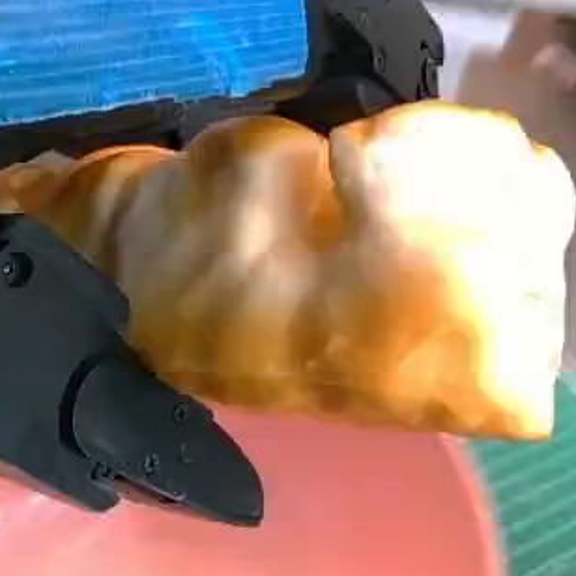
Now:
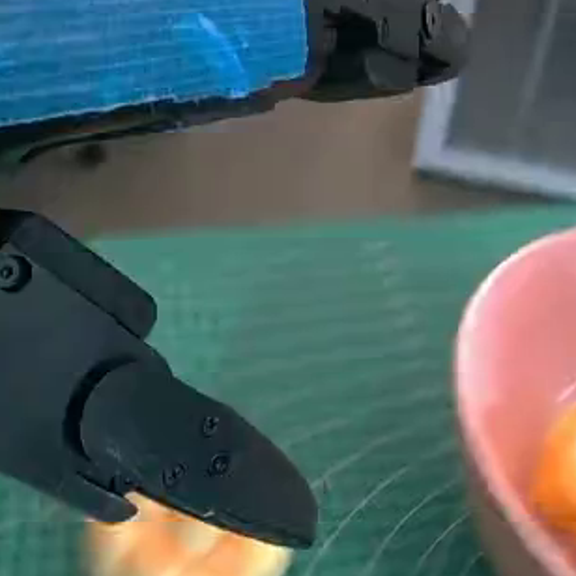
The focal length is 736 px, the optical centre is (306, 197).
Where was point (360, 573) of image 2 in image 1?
out of view
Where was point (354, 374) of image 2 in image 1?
out of view
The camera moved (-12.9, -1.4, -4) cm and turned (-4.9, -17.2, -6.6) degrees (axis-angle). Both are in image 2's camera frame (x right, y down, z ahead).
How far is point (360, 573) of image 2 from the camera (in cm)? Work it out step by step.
Same point in image 1: out of view, so can't triangulate
Estimated depth ≈ 29.1 cm
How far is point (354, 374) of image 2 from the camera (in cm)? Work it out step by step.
Same point in image 1: out of view, so can't triangulate
Estimated depth ≈ 36.8 cm
